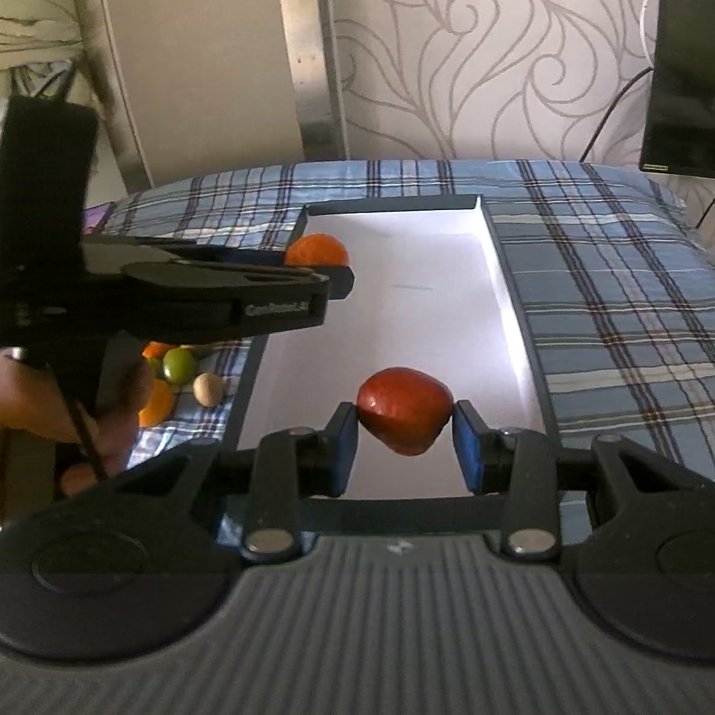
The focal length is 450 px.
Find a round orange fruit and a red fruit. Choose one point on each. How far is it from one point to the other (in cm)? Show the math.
Round orange fruit: at (312, 249), depth ≈ 25.3 cm
Red fruit: at (402, 407), depth ≈ 13.5 cm
Gap across the image ≈ 8.2 cm
Depth gap = 25.3 − 13.5 = 11.8 cm
Distance = √(gap across the image² + depth gap²) = √(8.2² + 11.8²) = 14.4 cm
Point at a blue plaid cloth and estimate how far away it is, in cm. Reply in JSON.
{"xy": [647, 347], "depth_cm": 30.6}
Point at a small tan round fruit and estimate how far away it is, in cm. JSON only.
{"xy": [209, 385], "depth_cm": 28.6}
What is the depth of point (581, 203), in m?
0.471
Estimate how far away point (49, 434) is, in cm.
11.2
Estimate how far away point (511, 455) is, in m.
0.094
